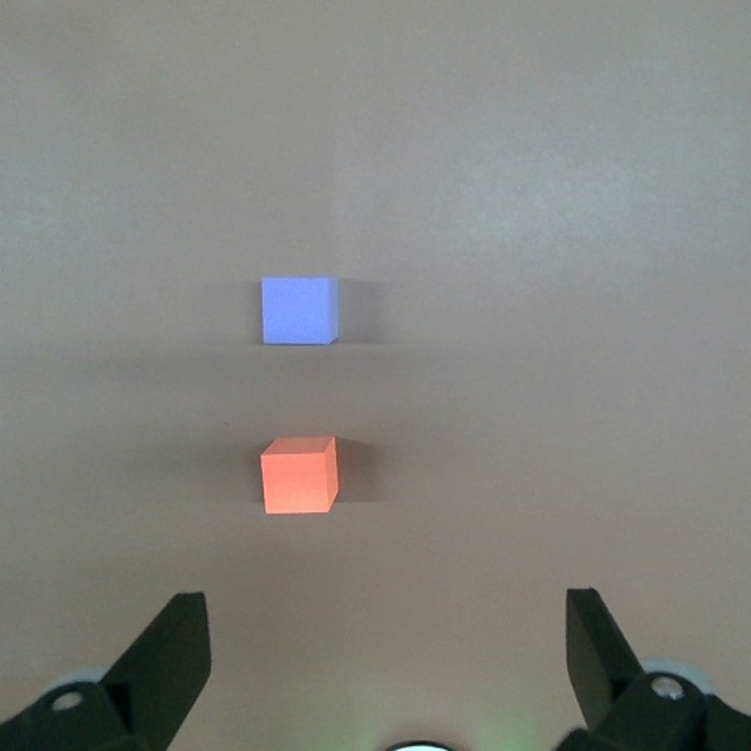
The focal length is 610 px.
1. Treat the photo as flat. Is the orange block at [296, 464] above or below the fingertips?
above
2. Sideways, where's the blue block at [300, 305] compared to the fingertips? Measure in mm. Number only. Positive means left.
100
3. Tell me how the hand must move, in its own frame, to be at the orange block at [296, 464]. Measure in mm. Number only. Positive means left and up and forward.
111, -69, 413
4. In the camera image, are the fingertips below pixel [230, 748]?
no
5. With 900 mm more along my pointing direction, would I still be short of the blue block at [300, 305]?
no
